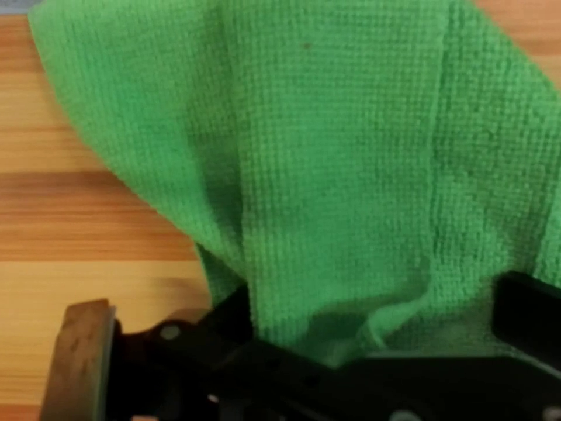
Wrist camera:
### Give me the depth of point (23, 31). Report lengths in centimetres.
13.7

### Give me the depth of point (66, 228). Report lengths in centimetres.
15.7

### Give me the depth of point (160, 283). Report lengths in centimetres.
16.0

### Give me the depth of point (302, 186). Report lengths in centimetres.
12.3

### Give me the depth of point (32, 399). Report lengths in centimetres.
18.4

### Give me the depth of point (254, 293). Report lengths in centimetres.
12.4

### how far away is point (21, 361) from the camera in this shot
Report lengths in centimetres.
17.8

